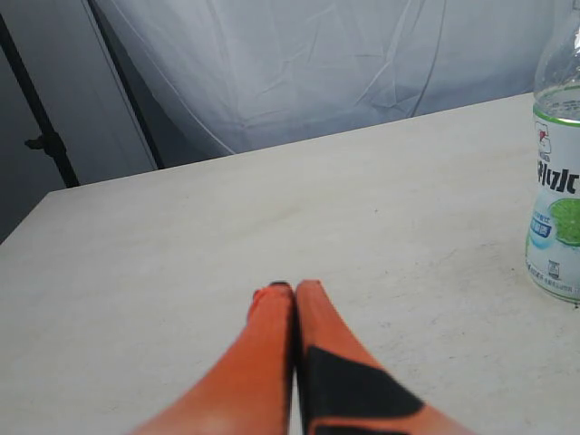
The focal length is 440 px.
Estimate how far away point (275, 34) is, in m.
0.724
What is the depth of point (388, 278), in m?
0.403
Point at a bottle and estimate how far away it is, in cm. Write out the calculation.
Location: (553, 244)
Edge pixels: (552, 36), (552, 294)
Size in pixels = 294 − 36 = 258 px
Real size ≈ 19.2 cm
Depth = focal length × real size / size in pixels = 440 × 19.2 / 258 = 32.7 cm
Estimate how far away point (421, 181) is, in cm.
53.8
